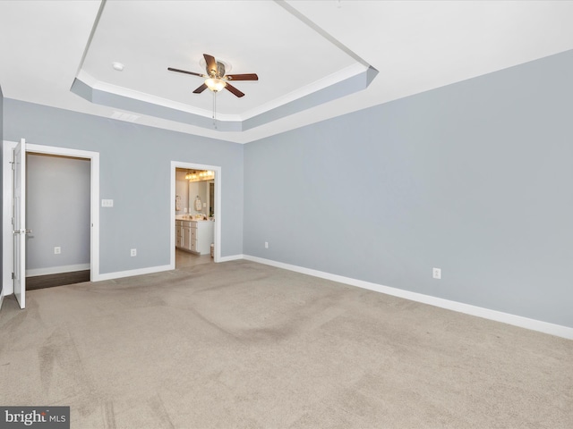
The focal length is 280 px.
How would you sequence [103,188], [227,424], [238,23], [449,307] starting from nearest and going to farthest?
[227,424]
[238,23]
[449,307]
[103,188]

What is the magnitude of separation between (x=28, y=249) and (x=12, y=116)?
94.7 inches

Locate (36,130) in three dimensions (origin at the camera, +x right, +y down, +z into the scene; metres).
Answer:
(-3.56, -1.19, 4.00)

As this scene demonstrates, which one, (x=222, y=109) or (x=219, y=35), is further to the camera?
(x=222, y=109)

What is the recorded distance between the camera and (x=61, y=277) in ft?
16.1

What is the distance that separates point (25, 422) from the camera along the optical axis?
160 cm

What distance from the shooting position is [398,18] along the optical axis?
2232 mm

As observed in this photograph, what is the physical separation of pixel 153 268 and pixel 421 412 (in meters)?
4.77

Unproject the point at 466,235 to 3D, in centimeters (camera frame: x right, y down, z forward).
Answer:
(210, 25, 327)

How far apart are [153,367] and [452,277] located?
129 inches

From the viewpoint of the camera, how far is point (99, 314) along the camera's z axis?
124 inches

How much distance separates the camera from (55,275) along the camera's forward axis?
502 cm

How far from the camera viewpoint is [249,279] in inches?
186

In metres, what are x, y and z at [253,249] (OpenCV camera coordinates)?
(-0.73, 0.79, 6.25)

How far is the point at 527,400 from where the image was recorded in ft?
5.94

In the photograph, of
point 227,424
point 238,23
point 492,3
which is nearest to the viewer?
point 227,424

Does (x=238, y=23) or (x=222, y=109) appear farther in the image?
(x=222, y=109)

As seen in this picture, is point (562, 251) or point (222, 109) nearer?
point (562, 251)

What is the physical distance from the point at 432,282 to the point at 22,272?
4.86 metres

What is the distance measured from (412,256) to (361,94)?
224cm

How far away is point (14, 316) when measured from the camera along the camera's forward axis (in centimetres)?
304

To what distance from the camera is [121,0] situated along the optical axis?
2.33m

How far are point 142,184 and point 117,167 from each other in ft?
1.56
